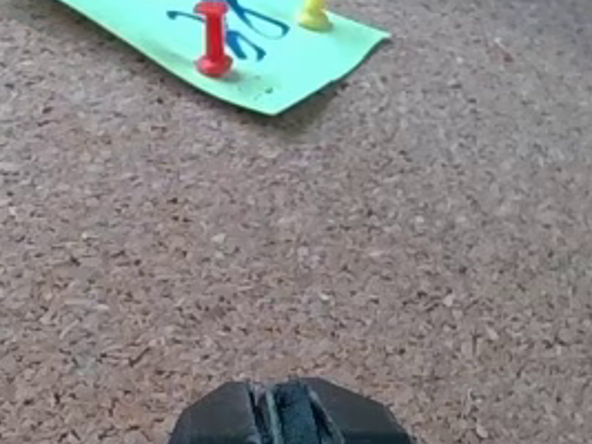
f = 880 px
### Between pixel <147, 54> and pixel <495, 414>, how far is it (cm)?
9.6

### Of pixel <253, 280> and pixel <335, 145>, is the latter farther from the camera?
Yes

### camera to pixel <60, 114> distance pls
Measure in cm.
15.4

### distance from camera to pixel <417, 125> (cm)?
17.6

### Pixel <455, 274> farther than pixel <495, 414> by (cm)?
2.2

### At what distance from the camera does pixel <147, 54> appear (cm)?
17.3

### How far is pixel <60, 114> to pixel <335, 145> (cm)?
5.0

